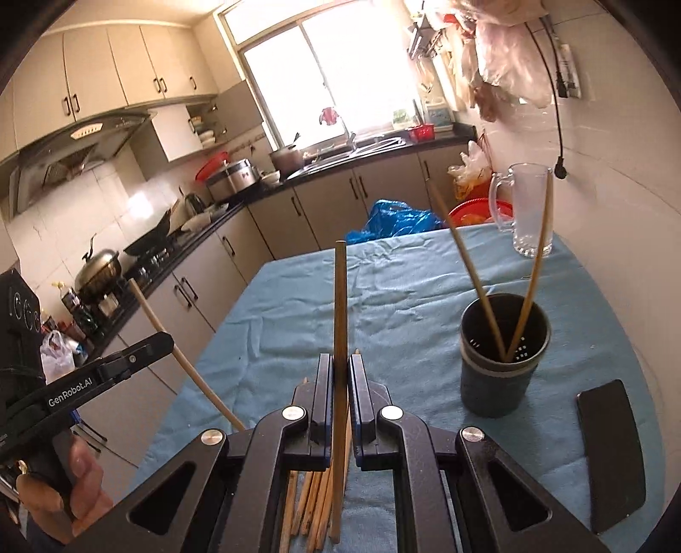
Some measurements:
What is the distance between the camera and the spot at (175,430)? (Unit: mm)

314 mm

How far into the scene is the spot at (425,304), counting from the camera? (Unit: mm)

369 mm

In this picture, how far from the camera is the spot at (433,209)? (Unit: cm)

132.4 cm

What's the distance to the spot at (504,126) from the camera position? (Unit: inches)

25.4 in

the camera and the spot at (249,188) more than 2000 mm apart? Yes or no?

No

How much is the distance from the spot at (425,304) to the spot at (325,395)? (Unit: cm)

31.4 cm

